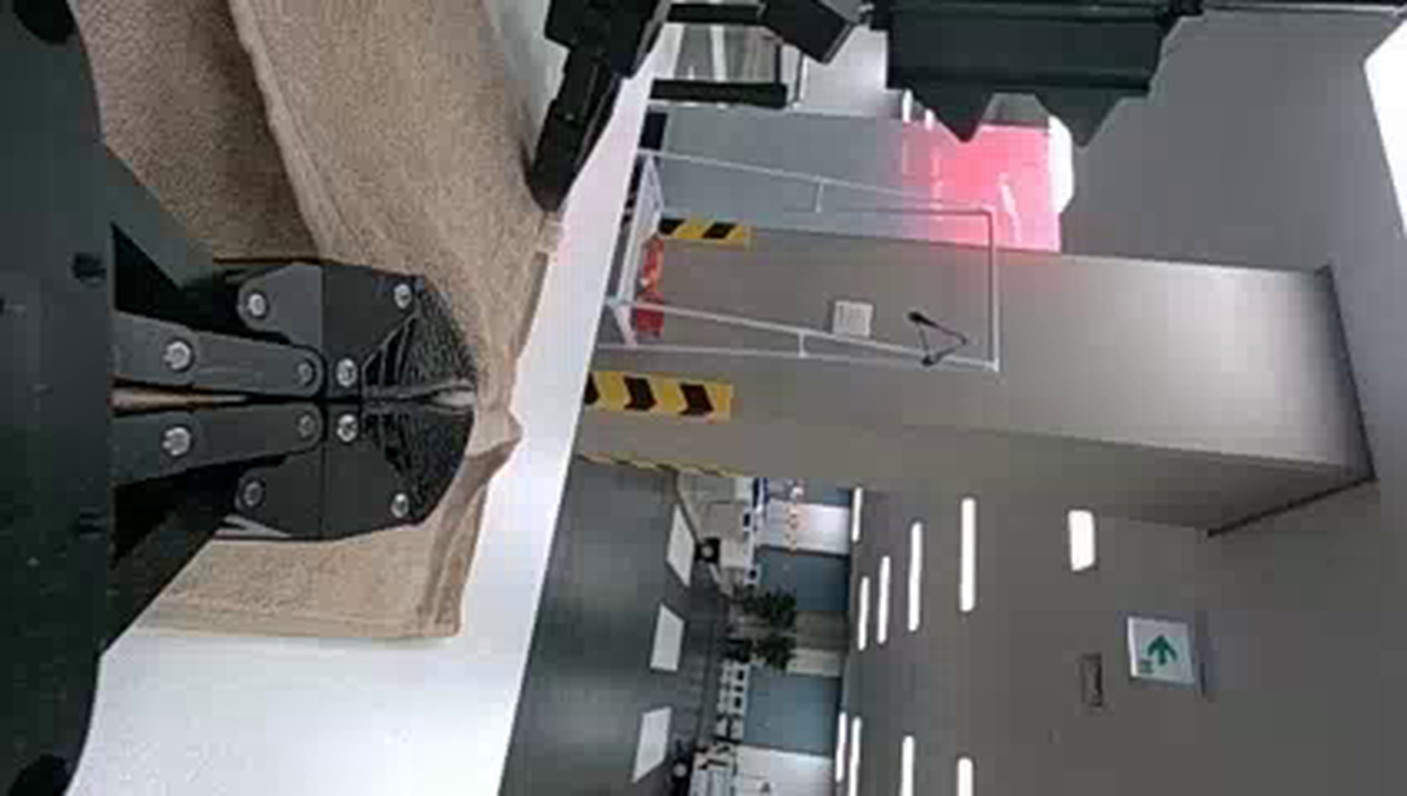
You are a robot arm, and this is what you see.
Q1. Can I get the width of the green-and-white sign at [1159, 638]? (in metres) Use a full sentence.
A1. The real width of the green-and-white sign at [1159, 638] is roughly 0.24 metres.

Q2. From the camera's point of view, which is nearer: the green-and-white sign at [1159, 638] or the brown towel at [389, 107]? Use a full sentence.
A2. Between the brown towel at [389, 107] and the green-and-white sign at [1159, 638], the nearer to the camera turns out to be the brown towel.

